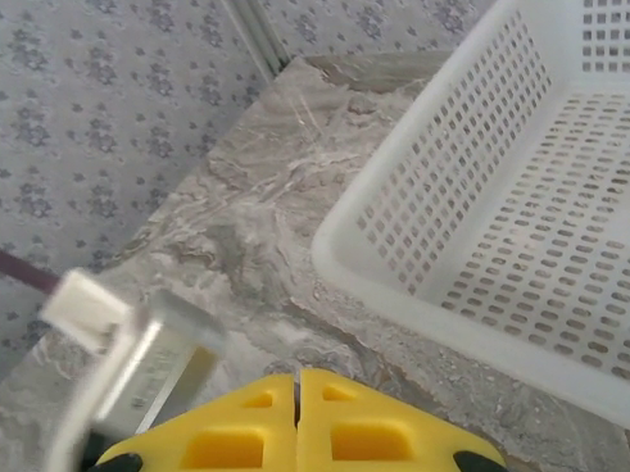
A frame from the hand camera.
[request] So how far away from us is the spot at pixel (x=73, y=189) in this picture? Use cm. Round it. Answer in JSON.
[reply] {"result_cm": 61}
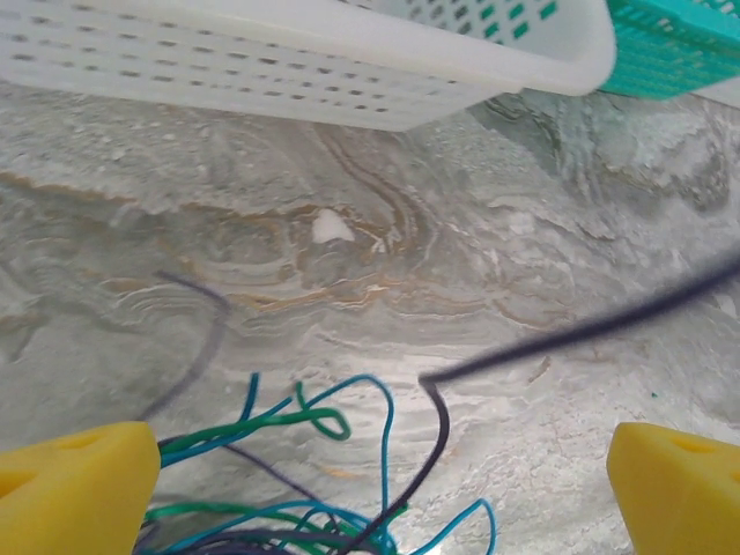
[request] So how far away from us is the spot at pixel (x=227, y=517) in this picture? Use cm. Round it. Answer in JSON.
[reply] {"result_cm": 17}
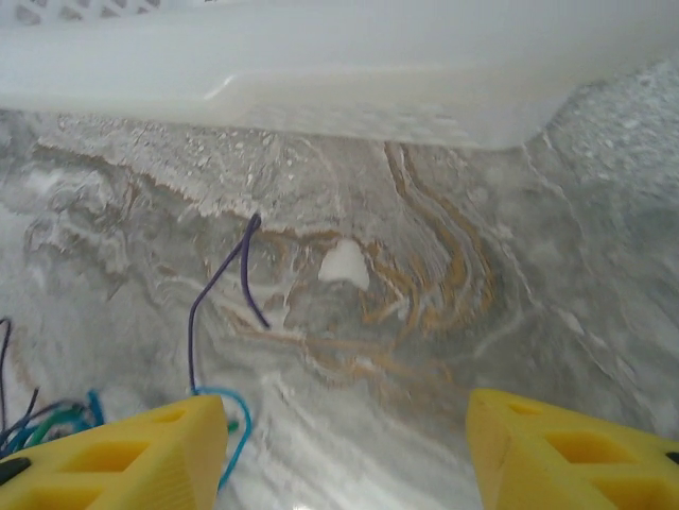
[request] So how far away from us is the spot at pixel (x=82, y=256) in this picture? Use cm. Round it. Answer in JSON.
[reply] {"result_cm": 23}
